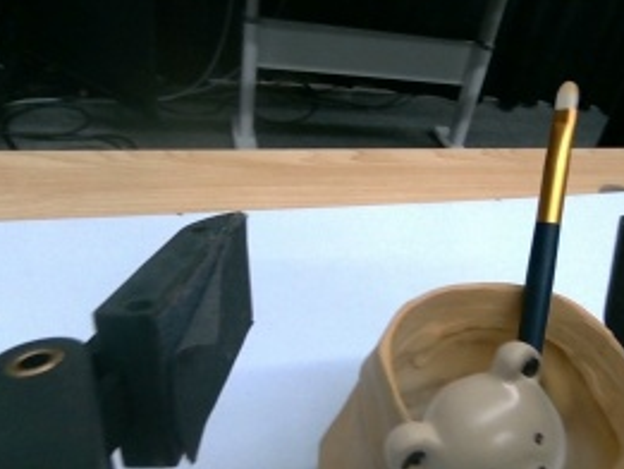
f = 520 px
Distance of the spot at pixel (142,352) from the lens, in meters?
0.068 meters or so.
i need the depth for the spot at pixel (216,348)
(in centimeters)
It's about 8.5 centimeters away.
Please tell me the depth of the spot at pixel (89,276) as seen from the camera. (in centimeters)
Approximately 24.5 centimeters.
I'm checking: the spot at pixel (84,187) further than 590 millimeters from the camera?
nope
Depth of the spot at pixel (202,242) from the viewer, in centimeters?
Approximately 8.8 centimeters.
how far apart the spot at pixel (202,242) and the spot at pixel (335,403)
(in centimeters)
roughly 13.9 centimeters
